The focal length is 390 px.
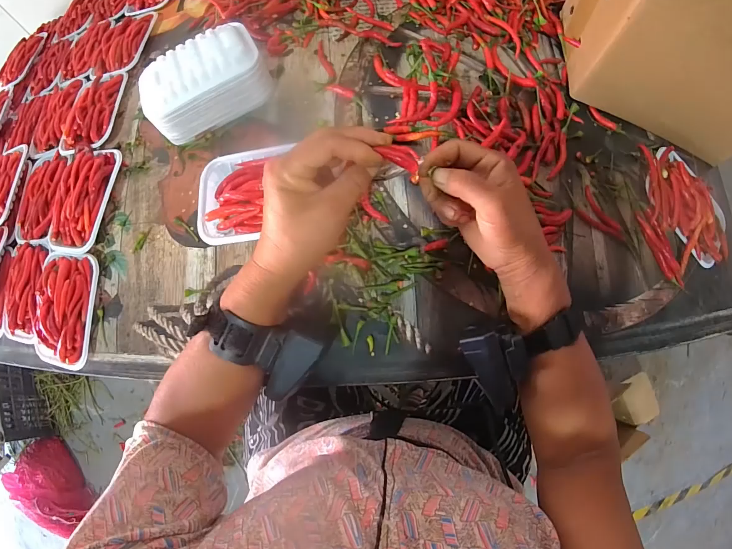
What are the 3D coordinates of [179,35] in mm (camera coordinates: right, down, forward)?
(-252, -341, 419)

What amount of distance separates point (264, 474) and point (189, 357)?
0.198 meters

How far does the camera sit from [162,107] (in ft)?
1.057

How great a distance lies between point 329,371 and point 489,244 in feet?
0.561

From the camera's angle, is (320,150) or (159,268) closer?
(320,150)

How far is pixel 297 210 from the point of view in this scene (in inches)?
9.79

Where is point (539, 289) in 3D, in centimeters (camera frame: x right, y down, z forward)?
(13.4, 1.1, 27.4)

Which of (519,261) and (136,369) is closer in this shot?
(519,261)

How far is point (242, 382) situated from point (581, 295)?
32.1 centimetres

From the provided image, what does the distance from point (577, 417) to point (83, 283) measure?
0.497 metres

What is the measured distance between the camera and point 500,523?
0.208 meters

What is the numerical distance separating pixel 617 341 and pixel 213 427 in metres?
0.390

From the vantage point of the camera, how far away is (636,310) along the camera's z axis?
325 mm

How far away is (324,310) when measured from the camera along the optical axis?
0.341 meters

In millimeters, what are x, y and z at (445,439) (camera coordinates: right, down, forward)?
(90, 178, 388)

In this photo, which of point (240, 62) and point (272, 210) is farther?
point (240, 62)

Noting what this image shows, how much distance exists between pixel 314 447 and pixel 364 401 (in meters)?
0.157

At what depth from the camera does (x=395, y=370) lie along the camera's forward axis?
0.330 m

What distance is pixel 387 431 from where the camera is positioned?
0.373m

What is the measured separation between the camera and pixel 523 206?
0.845 ft

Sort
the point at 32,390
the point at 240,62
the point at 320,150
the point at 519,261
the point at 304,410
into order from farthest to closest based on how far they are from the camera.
the point at 32,390, the point at 304,410, the point at 240,62, the point at 519,261, the point at 320,150

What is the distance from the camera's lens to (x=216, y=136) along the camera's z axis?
15.11 inches

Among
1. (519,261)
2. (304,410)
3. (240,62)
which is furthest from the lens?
(304,410)
